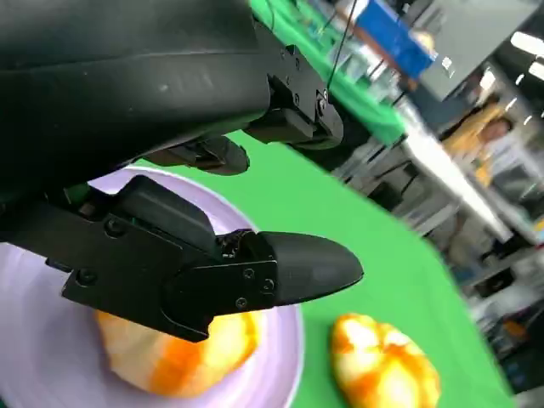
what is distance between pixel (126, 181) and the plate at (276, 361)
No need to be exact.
approx. 7 in

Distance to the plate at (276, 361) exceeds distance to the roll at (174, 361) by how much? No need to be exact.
approx. 3 in

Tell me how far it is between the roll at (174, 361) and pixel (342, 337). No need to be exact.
approx. 7 in

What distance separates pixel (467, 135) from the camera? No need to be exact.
approx. 107 in

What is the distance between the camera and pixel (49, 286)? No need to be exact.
approx. 7 in

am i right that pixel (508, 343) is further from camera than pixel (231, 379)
yep

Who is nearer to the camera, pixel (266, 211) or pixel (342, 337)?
pixel (342, 337)

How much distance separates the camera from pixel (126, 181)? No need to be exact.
approx. 10 in

